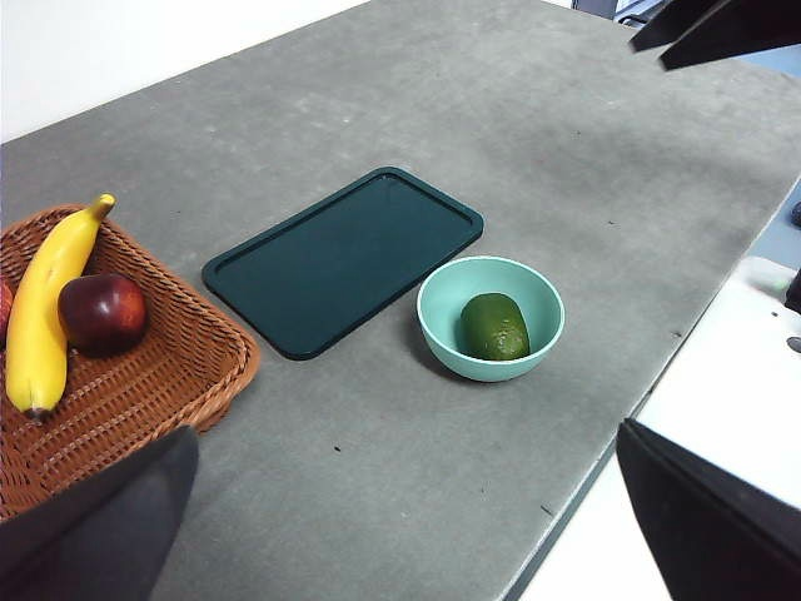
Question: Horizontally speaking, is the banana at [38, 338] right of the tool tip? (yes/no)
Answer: no

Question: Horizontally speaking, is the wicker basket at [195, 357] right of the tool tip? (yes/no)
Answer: no

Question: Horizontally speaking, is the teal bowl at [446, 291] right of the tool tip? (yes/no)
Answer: yes

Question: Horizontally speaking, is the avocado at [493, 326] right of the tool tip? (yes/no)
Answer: yes

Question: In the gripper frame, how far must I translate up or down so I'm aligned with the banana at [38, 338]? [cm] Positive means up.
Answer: -11.2

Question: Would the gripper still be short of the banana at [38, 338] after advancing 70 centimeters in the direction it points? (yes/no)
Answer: no

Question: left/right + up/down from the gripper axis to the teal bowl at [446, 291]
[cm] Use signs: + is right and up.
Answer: (3.1, -9.7)

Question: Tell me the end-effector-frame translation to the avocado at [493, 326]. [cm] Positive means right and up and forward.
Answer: (6.7, -11.0, 31.9)

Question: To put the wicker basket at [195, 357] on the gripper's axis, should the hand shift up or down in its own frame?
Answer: down

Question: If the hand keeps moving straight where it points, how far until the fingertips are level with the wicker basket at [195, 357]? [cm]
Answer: 31.4

